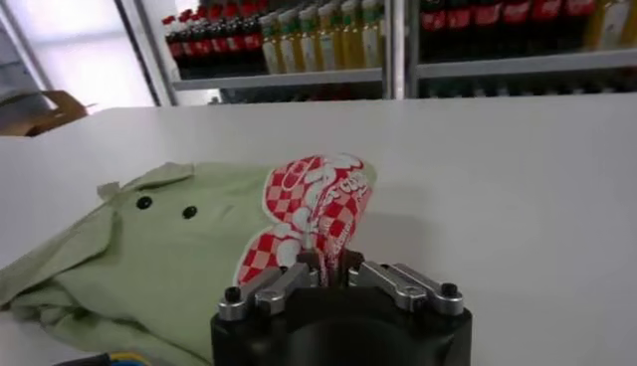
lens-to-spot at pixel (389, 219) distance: 11.8 in.
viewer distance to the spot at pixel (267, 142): 19.6 in.
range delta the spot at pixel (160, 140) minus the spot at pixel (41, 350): 13.8 in.
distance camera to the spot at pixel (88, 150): 24.5 in.
